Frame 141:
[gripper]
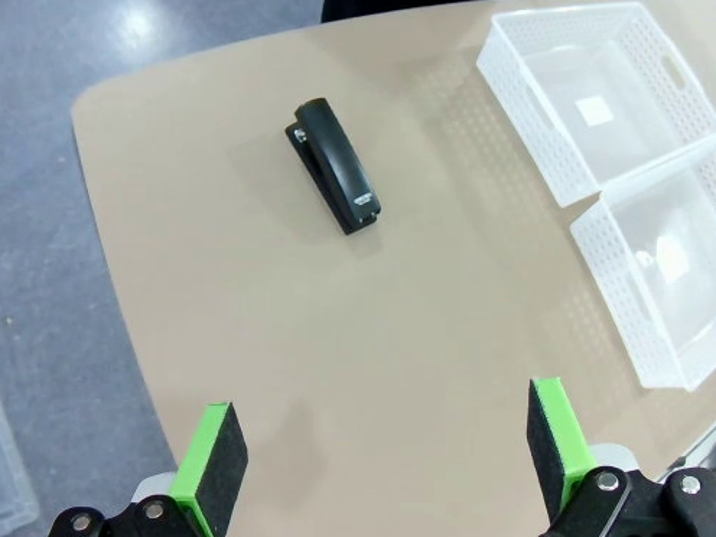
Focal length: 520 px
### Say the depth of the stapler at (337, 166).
From where the picture was taken, the stapler at (337, 166) is about 17.0 in away.

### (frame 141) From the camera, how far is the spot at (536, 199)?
The spot at (536, 199) appears at a camera distance of 20.8 in.

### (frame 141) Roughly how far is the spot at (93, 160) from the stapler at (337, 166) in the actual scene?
The distance separating the spot at (93, 160) and the stapler at (337, 166) is roughly 8.9 in.

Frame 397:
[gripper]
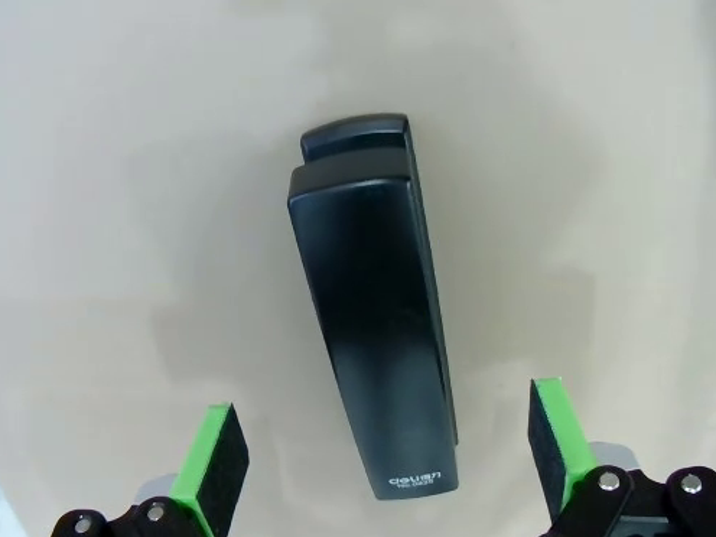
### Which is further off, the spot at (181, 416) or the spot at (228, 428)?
From the camera's viewpoint, the farther of the spot at (181, 416) and the spot at (228, 428) is the spot at (181, 416).

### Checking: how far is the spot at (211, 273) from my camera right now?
The image puts the spot at (211, 273) at a depth of 6.8 in.

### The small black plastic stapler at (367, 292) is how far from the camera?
From the look of it, the small black plastic stapler at (367, 292) is 4.6 in from the camera.

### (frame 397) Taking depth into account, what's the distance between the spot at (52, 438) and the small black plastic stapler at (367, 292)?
The actual distance between the spot at (52, 438) and the small black plastic stapler at (367, 292) is close to 7.3 in.

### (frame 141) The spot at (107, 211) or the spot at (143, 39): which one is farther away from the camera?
Measured from the camera, the farther of the spot at (107, 211) and the spot at (143, 39) is the spot at (143, 39).

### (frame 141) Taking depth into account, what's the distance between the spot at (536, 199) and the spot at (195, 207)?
In the real scene, the spot at (536, 199) and the spot at (195, 207) are separated by 13.5 in, point to point.

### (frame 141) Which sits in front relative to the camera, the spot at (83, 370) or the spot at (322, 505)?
Between the spot at (83, 370) and the spot at (322, 505), the one more in the foreground is the spot at (322, 505).

